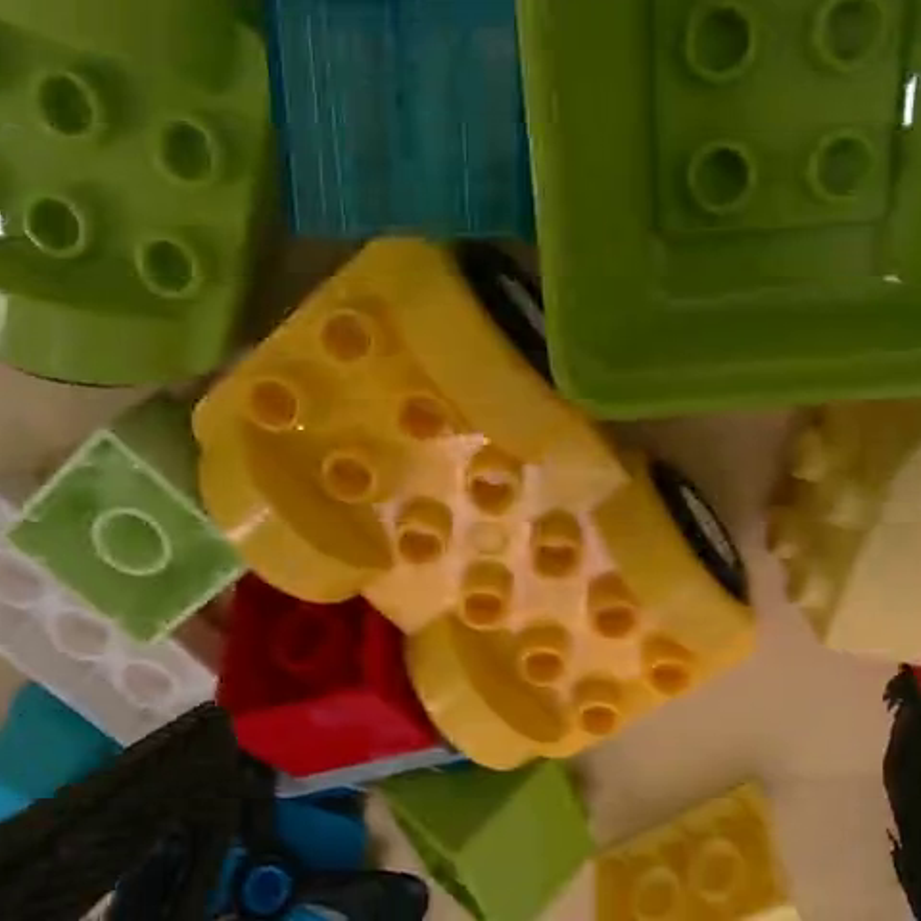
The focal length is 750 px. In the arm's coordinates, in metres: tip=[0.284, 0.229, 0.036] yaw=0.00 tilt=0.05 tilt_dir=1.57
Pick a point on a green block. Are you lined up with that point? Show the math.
Green block: at (119, 528)
Where the gripper would land: (564, 585)
Offset right in the image: about -0.076 m
Offset up in the image: about 0.009 m
Image right, in the arm's axes = (cos(yaw), sin(yaw)) = (cos(0.00), sin(0.00)) = (1.000, 0.000)
Image up, in the arm's axes = (-sin(yaw), cos(yaw)) = (0.000, 1.000)
Move = offset right * image right + offset up * image up = -0.076 * (1.000, 0.000) + 0.009 * (0.000, 1.000) = (-0.076, 0.009) m
Target = tip + move = (0.284, 0.229) + (-0.076, 0.009) = (0.208, 0.238) m
Distance to move = sqrt((-0.076)^2 + 0.009^2) = 0.077 m
Lined up (within 0.02 m)? 0.077 >= 0.02, so no
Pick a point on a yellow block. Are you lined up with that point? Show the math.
Yellow block: at (900, 490)
Where the gripper would land: (564, 585)
Offset right in the image: about 0.051 m
Offset up in the image: about 0.021 m
Image right, in the arm's axes = (cos(yaw), sin(yaw)) = (cos(0.00), sin(0.00)) = (1.000, 0.000)
Image up, in the arm's axes = (-sin(yaw), cos(yaw)) = (0.000, 1.000)
Move = offset right * image right + offset up * image up = 0.051 * (1.000, 0.000) + 0.021 * (0.000, 1.000) = (0.051, 0.021) m
Target = tip + move = (0.284, 0.229) + (0.051, 0.021) = (0.335, 0.250) m
Distance to move = sqrt(0.051^2 + 0.021^2) = 0.055 m
Lined up (within 0.02 m)? 0.055 >= 0.02, so no
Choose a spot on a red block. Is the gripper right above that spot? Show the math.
Red block: at (317, 695)
Where the gripper would land: (564, 585)
Offset right in the image: about -0.043 m
Offset up in the image: about -0.020 m
Image right, in the arm's axes = (cos(yaw), sin(yaw)) = (cos(0.00), sin(0.00)) = (1.000, 0.000)
Image up, in the arm's axes = (-sin(yaw), cos(yaw)) = (0.000, 1.000)
Move = offset right * image right + offset up * image up = -0.043 * (1.000, 0.000) + (-0.020) * (0.000, 1.000) = (-0.043, -0.020) m
Target = tip + move = (0.284, 0.229) + (-0.043, -0.020) = (0.241, 0.209) m
Distance to move = sqrt((-0.043)^2 + (-0.020)^2) = 0.047 m
Lined up (within 0.02 m)? 0.047 >= 0.02, so no
